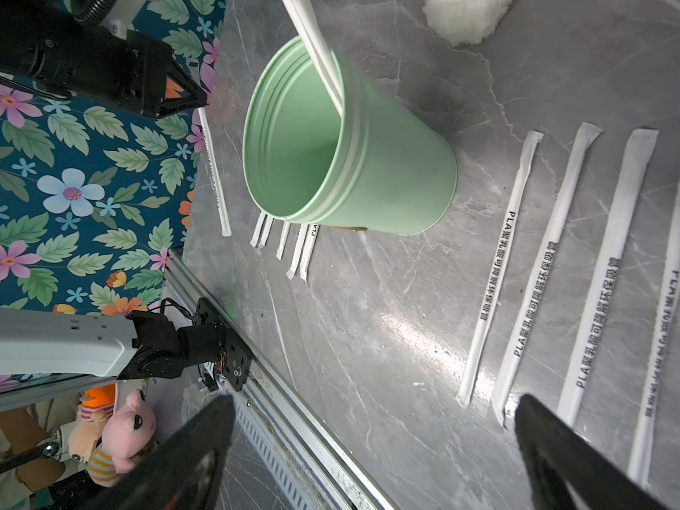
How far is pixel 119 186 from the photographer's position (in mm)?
652

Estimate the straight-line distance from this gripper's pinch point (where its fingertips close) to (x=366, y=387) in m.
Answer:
0.253

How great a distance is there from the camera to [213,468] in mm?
95

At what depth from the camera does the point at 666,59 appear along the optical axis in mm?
166

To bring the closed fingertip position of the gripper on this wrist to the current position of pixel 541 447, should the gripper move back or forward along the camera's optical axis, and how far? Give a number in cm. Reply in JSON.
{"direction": "back", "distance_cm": 2.4}

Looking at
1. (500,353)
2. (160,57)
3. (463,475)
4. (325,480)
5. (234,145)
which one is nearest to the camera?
(500,353)

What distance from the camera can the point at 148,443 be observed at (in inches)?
29.95

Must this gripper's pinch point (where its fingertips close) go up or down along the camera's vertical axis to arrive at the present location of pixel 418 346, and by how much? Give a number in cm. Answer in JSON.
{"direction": "down", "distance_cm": 3.8}

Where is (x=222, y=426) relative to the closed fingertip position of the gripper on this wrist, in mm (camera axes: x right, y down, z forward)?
(-48, 4, 4)

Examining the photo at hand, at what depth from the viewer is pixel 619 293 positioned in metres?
0.182

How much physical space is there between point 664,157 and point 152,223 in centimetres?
85.4

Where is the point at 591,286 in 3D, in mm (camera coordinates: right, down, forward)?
(181, 21, 191)

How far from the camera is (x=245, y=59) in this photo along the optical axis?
1.735ft

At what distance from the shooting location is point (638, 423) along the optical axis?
174mm

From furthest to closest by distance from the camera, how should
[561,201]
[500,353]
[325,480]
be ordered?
[325,480] > [500,353] > [561,201]

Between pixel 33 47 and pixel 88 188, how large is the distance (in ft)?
1.587

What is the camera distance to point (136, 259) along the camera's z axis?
2.396 ft

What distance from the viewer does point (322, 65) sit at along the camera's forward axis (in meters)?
0.143

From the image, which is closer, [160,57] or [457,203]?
[457,203]

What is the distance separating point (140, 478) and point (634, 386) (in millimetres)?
267

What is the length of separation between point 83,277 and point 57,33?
0.596 metres

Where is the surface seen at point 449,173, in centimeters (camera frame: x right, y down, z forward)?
(10.1, -6.9, 25.0)

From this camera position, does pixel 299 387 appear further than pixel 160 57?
Yes

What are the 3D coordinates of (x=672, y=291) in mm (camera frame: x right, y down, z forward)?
(210, 22, 162)

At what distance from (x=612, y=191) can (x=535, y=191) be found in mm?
47

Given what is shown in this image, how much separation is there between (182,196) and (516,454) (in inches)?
30.91

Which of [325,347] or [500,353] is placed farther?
[325,347]
